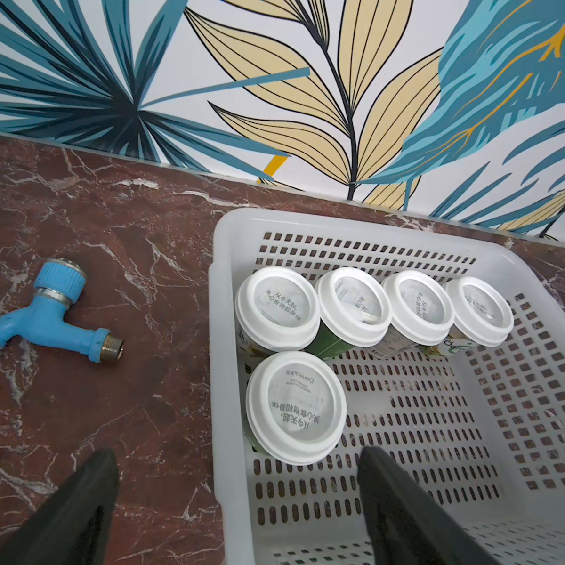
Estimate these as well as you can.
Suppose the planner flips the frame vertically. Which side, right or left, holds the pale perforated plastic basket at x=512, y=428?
right
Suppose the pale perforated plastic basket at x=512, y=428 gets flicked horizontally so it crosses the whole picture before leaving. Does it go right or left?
left
